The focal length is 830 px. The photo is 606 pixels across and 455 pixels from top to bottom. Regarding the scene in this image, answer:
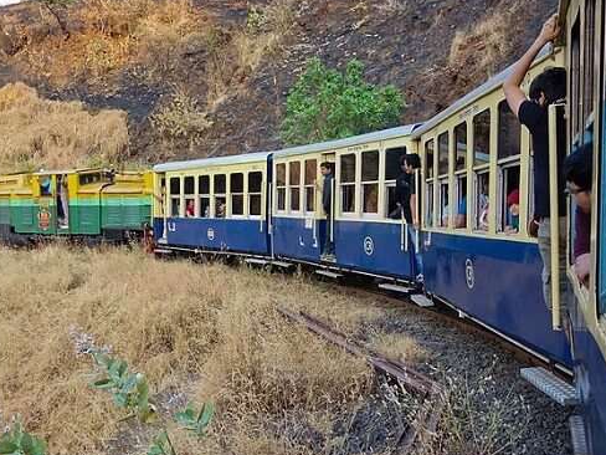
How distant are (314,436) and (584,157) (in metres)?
3.35

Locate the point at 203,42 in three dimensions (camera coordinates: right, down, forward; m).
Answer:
(-4.43, -8.16, 36.68)

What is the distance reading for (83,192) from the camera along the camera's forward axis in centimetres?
2154

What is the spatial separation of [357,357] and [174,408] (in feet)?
9.00

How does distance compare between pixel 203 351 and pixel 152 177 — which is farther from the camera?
pixel 152 177

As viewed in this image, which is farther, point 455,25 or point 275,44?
point 275,44

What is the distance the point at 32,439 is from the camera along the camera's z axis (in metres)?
3.16

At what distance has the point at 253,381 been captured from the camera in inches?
288

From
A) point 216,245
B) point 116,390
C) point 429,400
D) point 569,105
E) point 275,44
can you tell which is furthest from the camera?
point 275,44

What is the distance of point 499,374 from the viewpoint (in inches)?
269

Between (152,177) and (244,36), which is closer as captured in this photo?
(152,177)

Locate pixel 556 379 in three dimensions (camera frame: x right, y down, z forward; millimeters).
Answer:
(1574, 944, 5202)

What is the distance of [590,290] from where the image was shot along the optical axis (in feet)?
9.77

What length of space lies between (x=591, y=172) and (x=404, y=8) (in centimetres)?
2766

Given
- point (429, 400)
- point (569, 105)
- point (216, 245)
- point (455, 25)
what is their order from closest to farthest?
point (569, 105)
point (429, 400)
point (216, 245)
point (455, 25)

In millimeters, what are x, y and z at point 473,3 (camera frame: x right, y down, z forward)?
(5177, -6800, 25322)

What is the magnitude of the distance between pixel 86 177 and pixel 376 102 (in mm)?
7957

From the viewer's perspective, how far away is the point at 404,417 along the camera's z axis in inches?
230

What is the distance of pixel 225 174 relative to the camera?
16.9 m

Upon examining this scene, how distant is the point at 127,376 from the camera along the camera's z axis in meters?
3.55

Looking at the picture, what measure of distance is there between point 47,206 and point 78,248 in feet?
6.45

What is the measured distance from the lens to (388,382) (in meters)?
6.87

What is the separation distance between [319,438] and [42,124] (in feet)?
104
